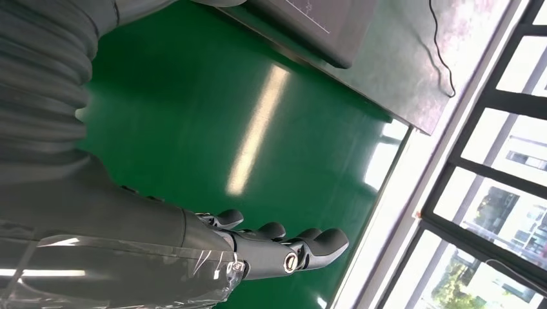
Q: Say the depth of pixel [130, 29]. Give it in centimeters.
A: 26.1 cm or so.
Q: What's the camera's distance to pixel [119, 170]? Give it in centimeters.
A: That's 29.9 cm.
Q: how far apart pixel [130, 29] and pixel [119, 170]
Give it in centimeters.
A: Approximately 14.5 cm.
